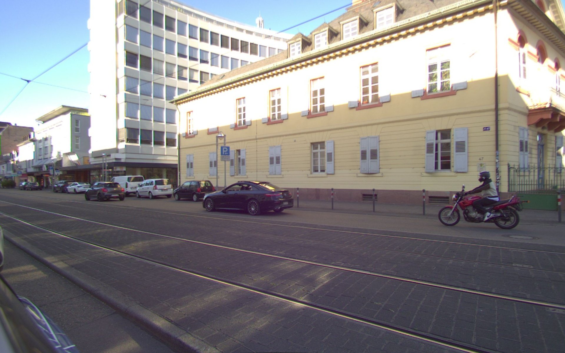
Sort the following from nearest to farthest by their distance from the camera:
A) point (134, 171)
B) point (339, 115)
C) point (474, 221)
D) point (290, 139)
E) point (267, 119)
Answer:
point (474, 221), point (339, 115), point (290, 139), point (267, 119), point (134, 171)

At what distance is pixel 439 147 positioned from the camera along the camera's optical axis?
570 inches

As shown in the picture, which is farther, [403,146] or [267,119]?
[267,119]

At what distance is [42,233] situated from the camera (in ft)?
26.5

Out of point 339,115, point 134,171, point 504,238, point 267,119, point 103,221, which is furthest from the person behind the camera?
point 134,171

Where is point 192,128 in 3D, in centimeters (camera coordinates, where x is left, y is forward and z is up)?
(806, 2770, 426)

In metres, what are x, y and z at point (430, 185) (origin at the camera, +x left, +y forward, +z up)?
(-7.56, 14.58, -0.48)

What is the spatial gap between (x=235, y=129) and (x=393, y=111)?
1234 cm

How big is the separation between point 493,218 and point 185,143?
82.5 ft

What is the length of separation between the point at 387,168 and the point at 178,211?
11277 mm

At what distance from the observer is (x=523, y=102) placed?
13698mm

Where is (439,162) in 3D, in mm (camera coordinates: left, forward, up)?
(-7963, 14503, 626)

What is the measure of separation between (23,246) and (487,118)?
660 inches

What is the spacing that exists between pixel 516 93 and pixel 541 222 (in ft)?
22.0

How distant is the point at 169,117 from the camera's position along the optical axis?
4169cm

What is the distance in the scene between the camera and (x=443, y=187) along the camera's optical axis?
46.6ft

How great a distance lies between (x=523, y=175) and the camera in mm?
13661

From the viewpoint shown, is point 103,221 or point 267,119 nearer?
point 103,221

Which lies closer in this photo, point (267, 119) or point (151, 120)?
point (267, 119)

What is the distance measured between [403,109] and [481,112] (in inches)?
134

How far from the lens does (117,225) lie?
9458 millimetres

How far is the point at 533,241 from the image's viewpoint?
623 centimetres

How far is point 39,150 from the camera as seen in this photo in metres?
64.3
